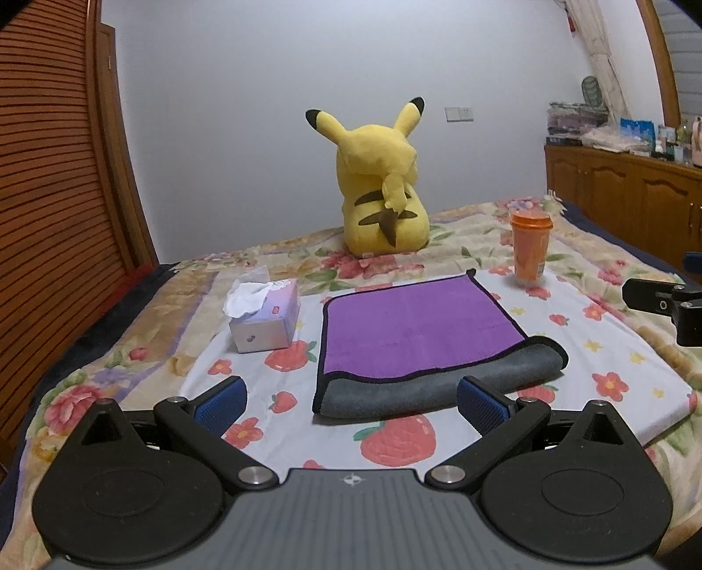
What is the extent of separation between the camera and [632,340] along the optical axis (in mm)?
352

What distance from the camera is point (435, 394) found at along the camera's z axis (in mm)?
341

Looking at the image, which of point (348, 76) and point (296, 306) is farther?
point (348, 76)

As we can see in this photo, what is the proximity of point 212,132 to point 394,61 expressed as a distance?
3.584ft

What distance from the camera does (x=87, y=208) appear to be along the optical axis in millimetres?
637

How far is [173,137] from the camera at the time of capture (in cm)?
149.8

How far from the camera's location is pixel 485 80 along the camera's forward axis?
1.479m

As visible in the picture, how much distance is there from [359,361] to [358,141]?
561mm

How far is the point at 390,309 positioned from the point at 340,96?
58.60 inches

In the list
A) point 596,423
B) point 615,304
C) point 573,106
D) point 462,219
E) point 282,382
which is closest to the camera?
point 596,423

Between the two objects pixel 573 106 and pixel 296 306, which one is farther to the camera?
pixel 573 106

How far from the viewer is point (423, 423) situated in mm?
324

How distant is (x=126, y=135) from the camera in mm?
1436

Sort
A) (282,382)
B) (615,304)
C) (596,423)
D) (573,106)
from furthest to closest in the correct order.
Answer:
(573,106)
(615,304)
(282,382)
(596,423)

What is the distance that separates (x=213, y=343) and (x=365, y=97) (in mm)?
1583

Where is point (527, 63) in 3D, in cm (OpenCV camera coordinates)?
(108.3, -150.2, 140.4)

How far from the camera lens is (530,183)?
69.81 inches

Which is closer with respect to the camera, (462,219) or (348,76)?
(462,219)

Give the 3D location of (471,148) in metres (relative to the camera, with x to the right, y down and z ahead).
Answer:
(0.689, -0.913, 1.678)

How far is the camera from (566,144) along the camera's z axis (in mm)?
1458

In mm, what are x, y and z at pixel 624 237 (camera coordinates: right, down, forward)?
(1341, -329, 1180)

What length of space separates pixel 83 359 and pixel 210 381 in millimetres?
326
